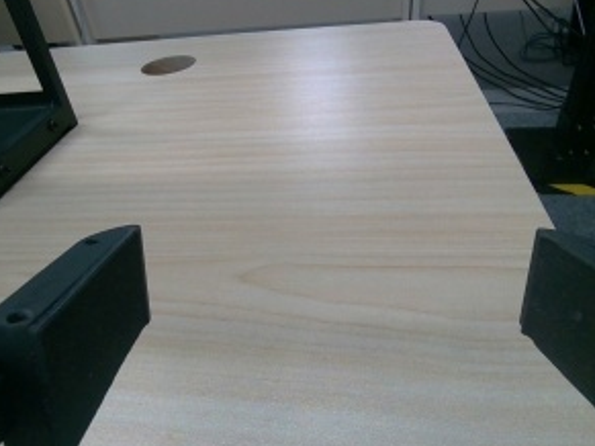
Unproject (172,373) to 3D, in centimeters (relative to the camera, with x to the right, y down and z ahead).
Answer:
(-5.1, 6.1, 18.2)

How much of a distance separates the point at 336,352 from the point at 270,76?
0.310 m

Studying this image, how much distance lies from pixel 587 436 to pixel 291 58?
0.405 m

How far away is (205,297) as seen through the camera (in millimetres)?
213

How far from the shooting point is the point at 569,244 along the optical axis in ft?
0.272

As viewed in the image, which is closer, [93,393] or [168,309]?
[93,393]

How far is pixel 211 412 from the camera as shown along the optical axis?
16.7 cm

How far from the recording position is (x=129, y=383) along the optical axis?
17.9 centimetres

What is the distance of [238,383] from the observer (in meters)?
0.176

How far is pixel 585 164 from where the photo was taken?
1.246m

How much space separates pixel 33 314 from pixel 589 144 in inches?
57.21

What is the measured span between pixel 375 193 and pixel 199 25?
143.1 centimetres

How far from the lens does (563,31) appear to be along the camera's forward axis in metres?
1.403

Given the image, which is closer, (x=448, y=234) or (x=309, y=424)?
(x=309, y=424)

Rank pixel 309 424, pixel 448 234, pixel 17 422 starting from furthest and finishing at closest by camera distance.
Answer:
pixel 448 234, pixel 309 424, pixel 17 422

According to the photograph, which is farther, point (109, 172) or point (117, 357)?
point (109, 172)

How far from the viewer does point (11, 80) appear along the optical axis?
50.0 centimetres

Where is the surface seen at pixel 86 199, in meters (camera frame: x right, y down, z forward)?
(-0.138, -0.015, 0.288)

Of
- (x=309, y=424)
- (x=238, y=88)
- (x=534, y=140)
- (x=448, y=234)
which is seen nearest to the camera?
(x=309, y=424)

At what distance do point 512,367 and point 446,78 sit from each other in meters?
0.282

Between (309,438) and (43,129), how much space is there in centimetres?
30.8

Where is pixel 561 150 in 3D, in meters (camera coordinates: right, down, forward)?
(0.749, -0.207, 1.263)

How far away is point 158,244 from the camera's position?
9.70 inches
